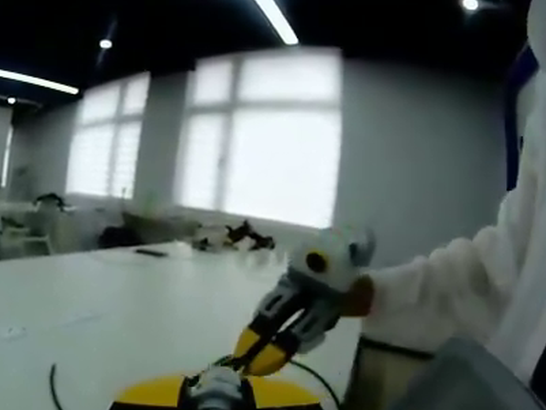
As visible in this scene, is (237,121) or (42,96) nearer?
(237,121)

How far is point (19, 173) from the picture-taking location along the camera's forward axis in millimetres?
4077

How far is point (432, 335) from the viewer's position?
306 millimetres

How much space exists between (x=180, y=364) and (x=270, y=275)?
85.8 cm

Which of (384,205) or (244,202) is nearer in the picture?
(384,205)

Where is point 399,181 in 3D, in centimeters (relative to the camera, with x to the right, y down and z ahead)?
(106.5, -21.9, 224.9)

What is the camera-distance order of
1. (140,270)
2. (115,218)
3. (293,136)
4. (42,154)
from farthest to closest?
(42,154)
(293,136)
(115,218)
(140,270)

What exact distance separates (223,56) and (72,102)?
271.1cm

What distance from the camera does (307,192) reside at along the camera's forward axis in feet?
8.265

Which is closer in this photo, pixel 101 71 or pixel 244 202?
pixel 244 202

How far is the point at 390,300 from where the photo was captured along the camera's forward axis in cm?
32.4

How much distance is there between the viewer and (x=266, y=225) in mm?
2612

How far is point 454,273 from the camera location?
1.016 ft

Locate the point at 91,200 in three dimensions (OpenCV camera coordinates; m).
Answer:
(-2.402, -0.123, 3.325)

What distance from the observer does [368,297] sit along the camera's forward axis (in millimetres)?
324

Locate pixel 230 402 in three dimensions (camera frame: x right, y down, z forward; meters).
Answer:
(-0.012, 0.067, 0.080)

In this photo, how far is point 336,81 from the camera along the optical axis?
244.7 cm

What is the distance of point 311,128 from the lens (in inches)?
99.08

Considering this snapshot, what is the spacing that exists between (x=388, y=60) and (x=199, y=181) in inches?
87.76

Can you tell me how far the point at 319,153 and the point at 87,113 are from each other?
3309 millimetres

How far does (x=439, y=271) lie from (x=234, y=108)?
106.83 inches

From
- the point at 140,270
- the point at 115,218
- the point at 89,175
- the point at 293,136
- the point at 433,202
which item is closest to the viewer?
the point at 140,270

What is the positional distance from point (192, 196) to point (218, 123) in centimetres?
80.4
